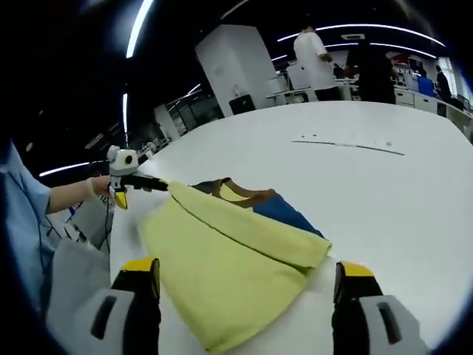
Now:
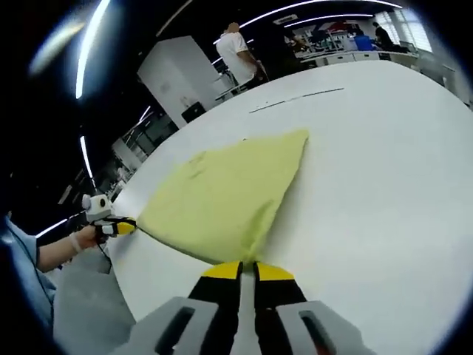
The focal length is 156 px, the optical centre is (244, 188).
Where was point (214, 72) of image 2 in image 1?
[272, 70]
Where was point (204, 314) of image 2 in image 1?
on the gripper
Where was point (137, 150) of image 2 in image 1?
[177, 120]
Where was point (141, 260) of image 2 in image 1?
hidden
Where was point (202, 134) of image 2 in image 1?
[238, 142]
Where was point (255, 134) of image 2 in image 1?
[288, 183]
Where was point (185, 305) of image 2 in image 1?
on the gripper
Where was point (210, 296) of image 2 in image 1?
on the gripper
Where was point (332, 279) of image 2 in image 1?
out of view
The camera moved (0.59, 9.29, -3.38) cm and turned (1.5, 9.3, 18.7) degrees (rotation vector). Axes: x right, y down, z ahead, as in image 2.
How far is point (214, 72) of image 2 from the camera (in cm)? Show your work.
In image 1: (272, 70)
Lens distortion: too large to triangulate
Depth by eye ≈ 255.7 cm
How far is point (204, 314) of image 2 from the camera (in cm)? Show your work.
In image 1: it moves with the camera, so can't triangulate
Depth by eye ≈ 4.6 cm
